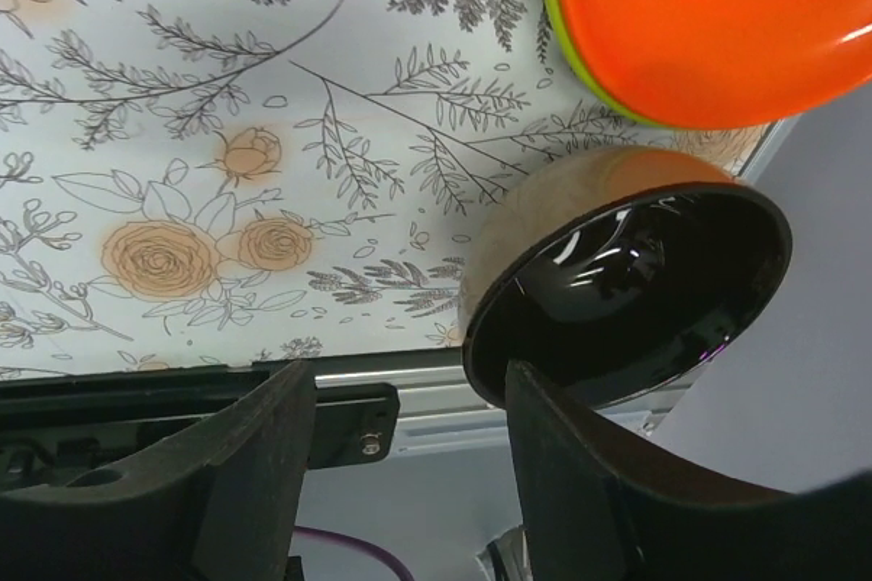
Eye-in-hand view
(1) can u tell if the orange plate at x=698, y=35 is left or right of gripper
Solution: Right.
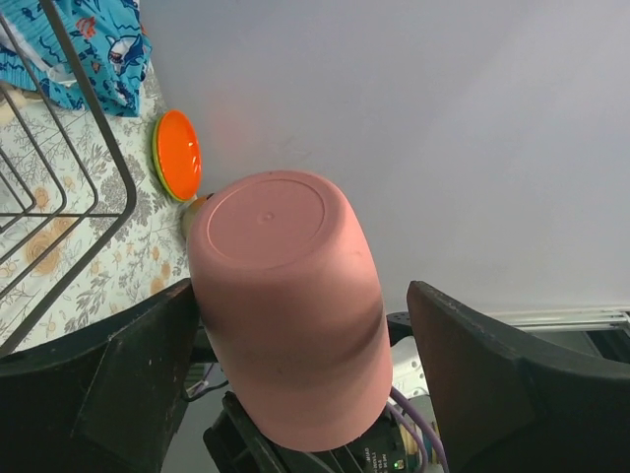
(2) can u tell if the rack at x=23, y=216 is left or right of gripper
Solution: Left.
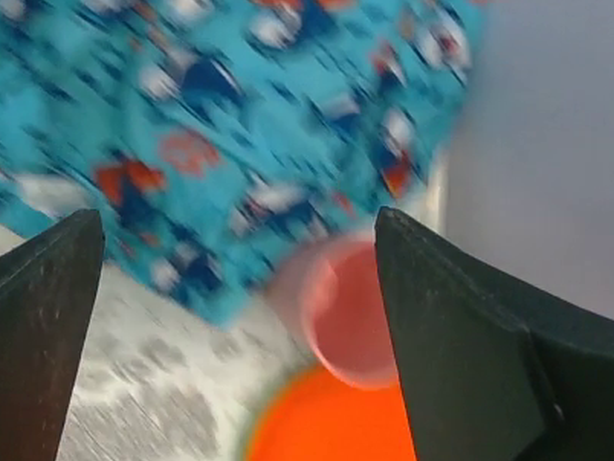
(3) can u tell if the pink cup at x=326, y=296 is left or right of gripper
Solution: Right.
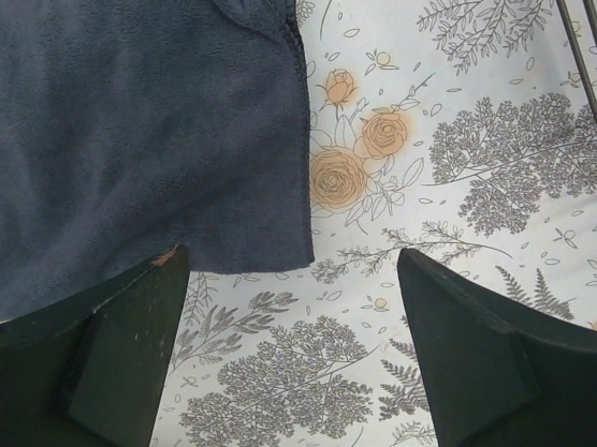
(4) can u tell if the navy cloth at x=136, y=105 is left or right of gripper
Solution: Left.
